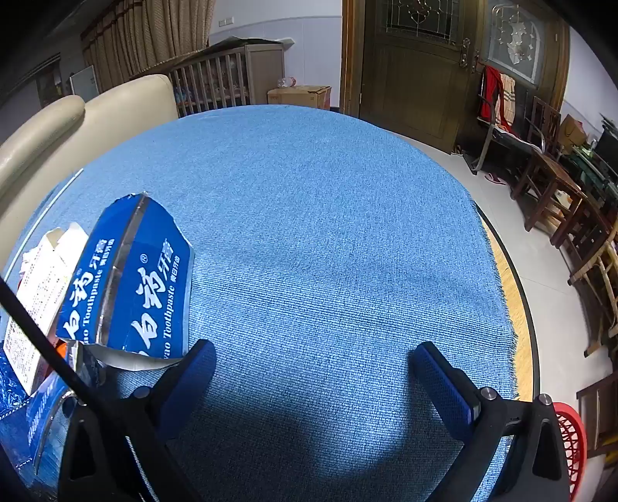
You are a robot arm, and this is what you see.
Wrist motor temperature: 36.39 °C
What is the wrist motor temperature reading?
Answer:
The wrist motor temperature is 36.39 °C.
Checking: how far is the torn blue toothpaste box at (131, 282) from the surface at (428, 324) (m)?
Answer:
~0.154 m.
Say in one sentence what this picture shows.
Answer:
A gripper is held over a table with a blue cloth, with a toothpaste box and other packaging on its left side.
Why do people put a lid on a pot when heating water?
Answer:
A lid keeps the heat in, so the water boils sooner.
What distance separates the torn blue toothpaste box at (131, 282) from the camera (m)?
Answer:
~0.089 m.
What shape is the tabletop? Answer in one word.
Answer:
Round
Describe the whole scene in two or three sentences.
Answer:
A table covered in blue cloth fills most of the view, with some packaging on the left and two dark gripper fingers at the bottom. Behind it are a cream seat back, a slatted wooden piece of furniture, a cardboard box and a dark door with decorative glass. Wooden chairs and stools stand on the pale floor to the right.
